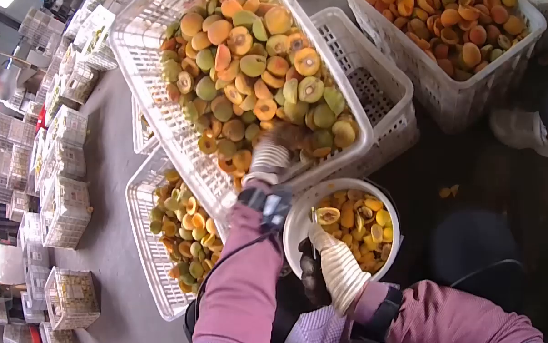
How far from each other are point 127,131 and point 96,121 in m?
0.772

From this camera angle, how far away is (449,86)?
1.520ft

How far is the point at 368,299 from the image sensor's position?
307 mm

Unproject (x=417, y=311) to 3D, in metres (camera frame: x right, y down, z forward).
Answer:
(0.169, 0.171, 0.271)

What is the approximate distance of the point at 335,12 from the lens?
2.068 ft

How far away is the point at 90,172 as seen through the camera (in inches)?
72.04

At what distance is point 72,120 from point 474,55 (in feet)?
8.669

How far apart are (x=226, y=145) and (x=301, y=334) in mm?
438

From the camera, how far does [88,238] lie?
1655 mm

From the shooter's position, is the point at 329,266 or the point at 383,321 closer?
the point at 383,321

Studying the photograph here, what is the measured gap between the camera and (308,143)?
0.562m

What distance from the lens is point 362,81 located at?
83.5cm

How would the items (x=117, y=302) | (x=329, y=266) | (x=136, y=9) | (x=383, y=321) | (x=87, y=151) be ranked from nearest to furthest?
(x=383, y=321) → (x=329, y=266) → (x=136, y=9) → (x=117, y=302) → (x=87, y=151)

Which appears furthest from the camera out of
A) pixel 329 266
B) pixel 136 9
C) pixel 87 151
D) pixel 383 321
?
pixel 87 151

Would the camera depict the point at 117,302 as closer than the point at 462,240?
No

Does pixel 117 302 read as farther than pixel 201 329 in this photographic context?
Yes

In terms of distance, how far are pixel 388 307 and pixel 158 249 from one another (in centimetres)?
79.8

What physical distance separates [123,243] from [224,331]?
52.22 inches

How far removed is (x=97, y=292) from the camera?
1.445 m

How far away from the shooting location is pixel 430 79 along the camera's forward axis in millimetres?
558

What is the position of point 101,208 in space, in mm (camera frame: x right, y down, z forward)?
(-1150, 258, 1586)

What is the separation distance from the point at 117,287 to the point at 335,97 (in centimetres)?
151.8

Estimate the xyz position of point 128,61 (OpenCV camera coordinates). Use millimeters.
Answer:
(-319, -232, 510)
